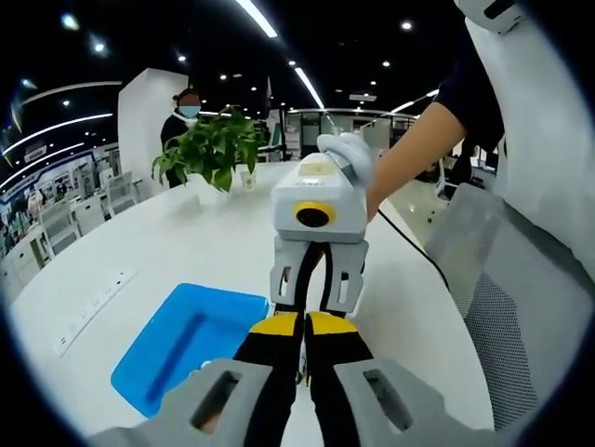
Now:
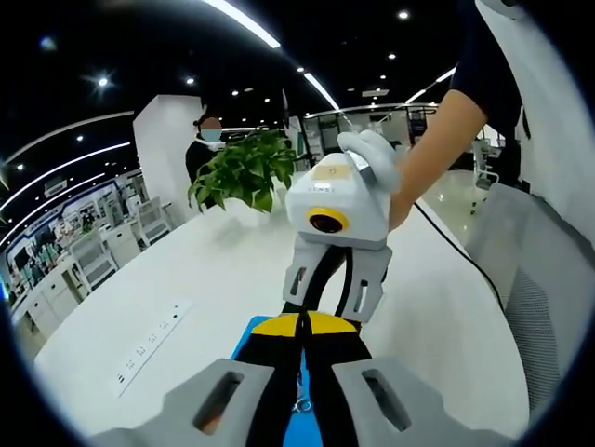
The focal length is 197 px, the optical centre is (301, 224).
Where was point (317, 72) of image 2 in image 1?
[309, 69]
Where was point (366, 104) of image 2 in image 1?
[352, 107]
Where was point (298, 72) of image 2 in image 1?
[290, 65]
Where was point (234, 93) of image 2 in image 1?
[222, 77]
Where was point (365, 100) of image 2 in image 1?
[352, 103]
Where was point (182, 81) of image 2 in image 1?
[175, 58]
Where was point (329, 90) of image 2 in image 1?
[317, 88]
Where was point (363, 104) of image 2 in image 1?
[349, 107]
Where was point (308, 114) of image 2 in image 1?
[292, 108]
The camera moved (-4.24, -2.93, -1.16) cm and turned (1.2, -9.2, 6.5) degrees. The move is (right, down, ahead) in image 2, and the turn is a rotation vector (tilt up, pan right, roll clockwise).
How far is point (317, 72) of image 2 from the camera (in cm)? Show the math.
Match in image 1: (309, 69)
Lens distortion: too large to triangulate
Depth ≈ 331.7 cm
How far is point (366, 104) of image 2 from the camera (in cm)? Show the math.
Match in image 1: (352, 107)
Lens distortion: too large to triangulate
Depth ≈ 478.8 cm
